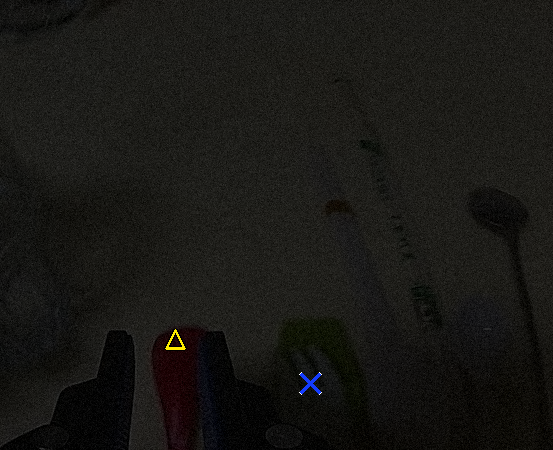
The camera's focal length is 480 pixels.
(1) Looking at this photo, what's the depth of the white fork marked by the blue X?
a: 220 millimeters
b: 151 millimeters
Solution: b
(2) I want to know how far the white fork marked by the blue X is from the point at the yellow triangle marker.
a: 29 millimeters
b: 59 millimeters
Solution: b
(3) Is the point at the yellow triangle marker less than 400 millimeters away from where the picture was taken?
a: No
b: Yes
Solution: b
